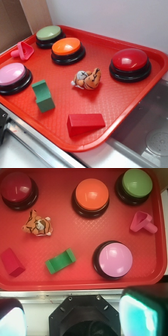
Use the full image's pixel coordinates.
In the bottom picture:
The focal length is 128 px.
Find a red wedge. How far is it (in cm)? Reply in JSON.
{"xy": [11, 262], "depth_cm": 27.4}
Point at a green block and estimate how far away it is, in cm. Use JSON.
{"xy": [60, 260], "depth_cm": 28.2}
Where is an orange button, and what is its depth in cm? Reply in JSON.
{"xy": [91, 195], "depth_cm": 26.6}
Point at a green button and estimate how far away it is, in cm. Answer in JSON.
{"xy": [136, 183], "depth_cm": 27.7}
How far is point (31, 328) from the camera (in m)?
0.29
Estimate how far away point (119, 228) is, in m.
0.30
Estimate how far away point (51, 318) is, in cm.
27.2
